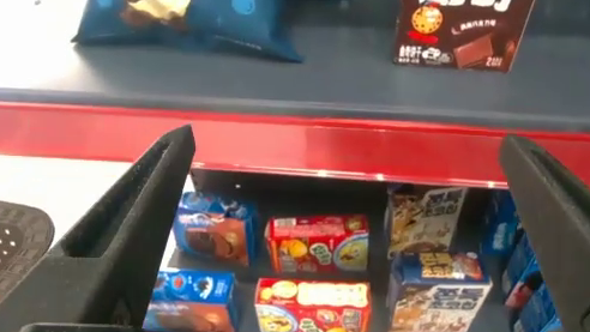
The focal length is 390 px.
Estimate how far from the lens the brown cookie box seen at (473, 5) is. [meters] Leave out the unit.
0.264
Estimate the true distance between point (491, 155) and the brown cookie box seen at (473, 5). [meters] Leave out the unit.
0.104
Which is further off, point (315, 291) or point (309, 96)?
point (315, 291)
Can you tell how much farther the camera is from point (185, 1) than from point (542, 211)? [meters] Leave out the unit.
0.185
camera to point (196, 11) distance pls
[meters] Leave out the unit.
0.283
Does the camera see point (32, 67) at a greater distance than point (491, 155)? Reply YES or NO.
YES
